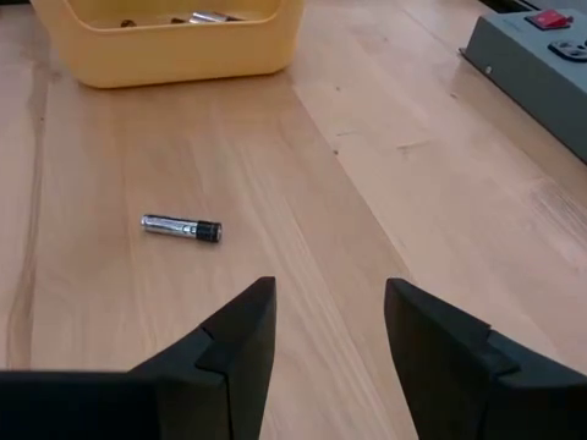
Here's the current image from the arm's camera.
> In the photo, does the small battery near x=199, y=230 appear to the left of the hand?
A. No
B. Yes
B. Yes
